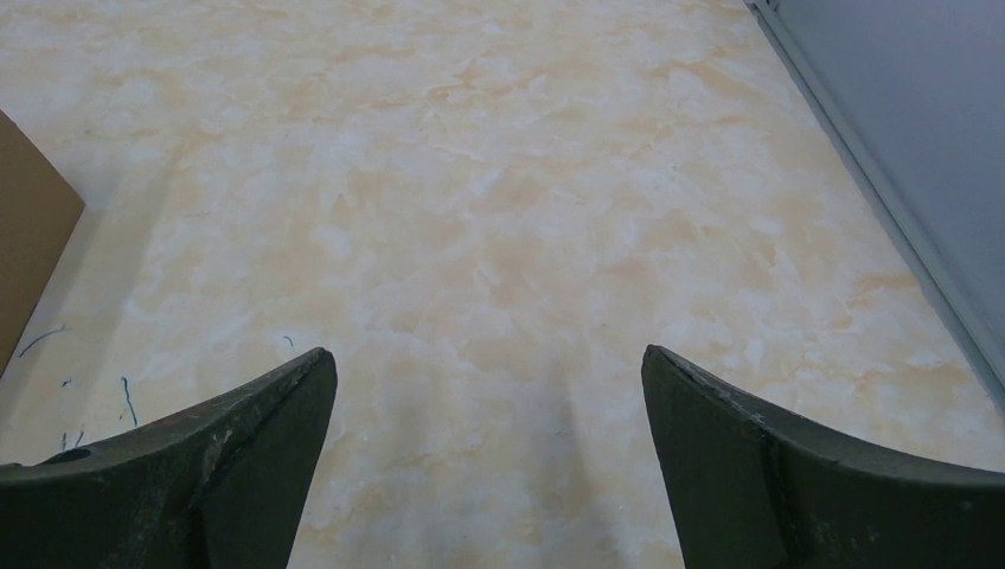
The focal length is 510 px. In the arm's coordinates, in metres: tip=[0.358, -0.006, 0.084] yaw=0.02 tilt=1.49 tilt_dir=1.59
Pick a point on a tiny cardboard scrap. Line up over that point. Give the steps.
Tiny cardboard scrap: pixel (39, 200)
Where the gripper would land: (486, 441)
Error right in the image: about -0.208 m
Error up in the image: about 0.099 m
Image right, in the arm's axes = (cos(yaw), sin(yaw)) = (cos(0.02), sin(0.02)) = (1.000, 0.020)
Image up, in the arm's axes = (-sin(yaw), cos(yaw)) = (-0.020, 1.000)
Move = error right * image right + error up * image up = -0.208 * (1.000, 0.020) + 0.099 * (-0.020, 1.000) = (-0.210, 0.095) m
Target = tip + move = (0.358, -0.006) + (-0.210, 0.095) = (0.148, 0.089) m
Length of the move = sqrt((-0.210)^2 + 0.095^2) = 0.230 m
Lined up already (within 0.02 m)? 0.230 >= 0.02, so no
